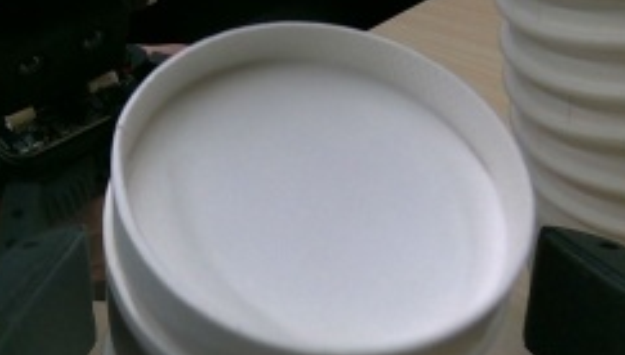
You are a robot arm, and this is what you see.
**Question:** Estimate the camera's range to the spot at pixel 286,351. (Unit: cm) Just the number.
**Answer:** 7.4

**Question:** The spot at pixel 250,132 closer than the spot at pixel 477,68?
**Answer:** yes

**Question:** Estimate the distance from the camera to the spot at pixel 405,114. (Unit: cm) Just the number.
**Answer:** 10.8

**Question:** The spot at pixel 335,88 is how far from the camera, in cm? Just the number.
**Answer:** 10.8

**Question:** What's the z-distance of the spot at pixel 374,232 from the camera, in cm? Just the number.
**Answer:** 9.2

